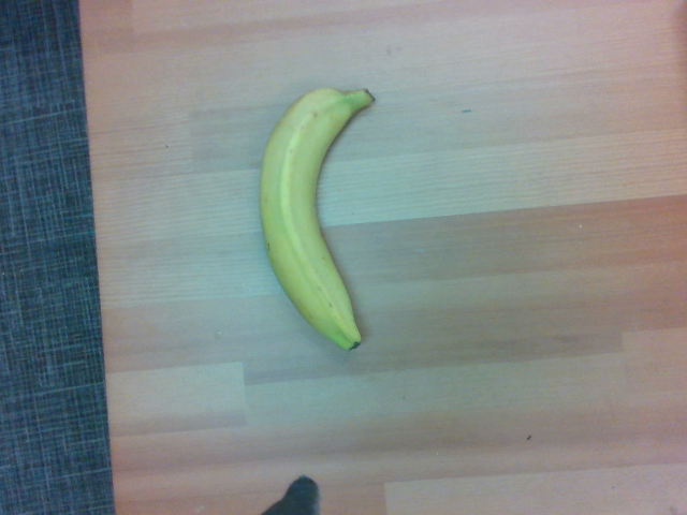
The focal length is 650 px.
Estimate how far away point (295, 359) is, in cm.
41.9
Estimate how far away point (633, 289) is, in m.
0.41
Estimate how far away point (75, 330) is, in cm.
45.2
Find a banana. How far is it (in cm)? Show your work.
Position in the image: (304, 134)
Edges: (307, 320), (320, 88)
Span in the image = sqrt((320 - 307)^2 + (320 - 88)^2) = 232 px
True span ≈ 14.6 cm
Depth = focal length * true span / span in the image = 650 * 14.6 / 232 = 40.9 cm
